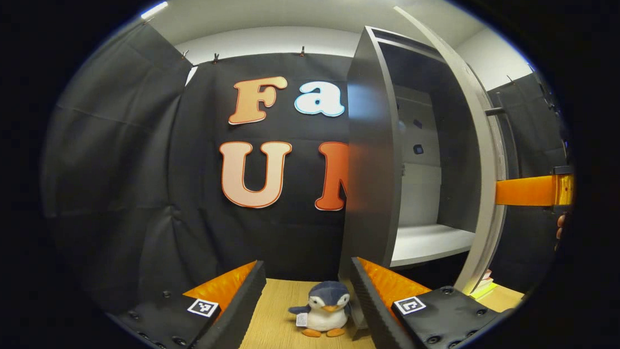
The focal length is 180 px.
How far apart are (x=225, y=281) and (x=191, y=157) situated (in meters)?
0.837

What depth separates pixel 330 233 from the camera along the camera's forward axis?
683mm

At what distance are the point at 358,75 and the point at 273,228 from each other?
709 millimetres

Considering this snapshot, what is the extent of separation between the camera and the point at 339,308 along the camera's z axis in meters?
0.313

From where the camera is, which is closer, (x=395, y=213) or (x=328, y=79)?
(x=395, y=213)

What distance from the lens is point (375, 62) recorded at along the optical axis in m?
0.299

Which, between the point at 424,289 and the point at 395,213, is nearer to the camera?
the point at 424,289

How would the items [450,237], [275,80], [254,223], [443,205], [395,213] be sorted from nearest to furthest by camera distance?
[395,213] → [450,237] → [443,205] → [254,223] → [275,80]

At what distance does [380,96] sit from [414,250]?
14.32 inches

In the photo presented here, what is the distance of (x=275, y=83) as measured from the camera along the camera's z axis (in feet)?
2.673

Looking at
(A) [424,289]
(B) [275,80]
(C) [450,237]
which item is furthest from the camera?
(B) [275,80]

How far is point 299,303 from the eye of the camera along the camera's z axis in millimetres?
479

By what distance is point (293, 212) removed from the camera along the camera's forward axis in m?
0.698

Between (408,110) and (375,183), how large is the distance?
48.9 cm

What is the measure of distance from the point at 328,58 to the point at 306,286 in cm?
135.8

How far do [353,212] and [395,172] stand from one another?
0.268m

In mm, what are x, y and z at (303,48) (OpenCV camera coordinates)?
(-30, -898, 856)

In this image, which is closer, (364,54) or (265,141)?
(364,54)

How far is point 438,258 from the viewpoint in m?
0.256

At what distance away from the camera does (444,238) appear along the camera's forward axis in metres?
0.348

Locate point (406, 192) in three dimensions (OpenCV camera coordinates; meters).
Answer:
(0.335, 0.066, 0.552)

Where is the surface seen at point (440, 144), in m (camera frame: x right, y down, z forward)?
(0.523, -0.144, 0.567)

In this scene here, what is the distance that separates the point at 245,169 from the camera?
2.411 feet
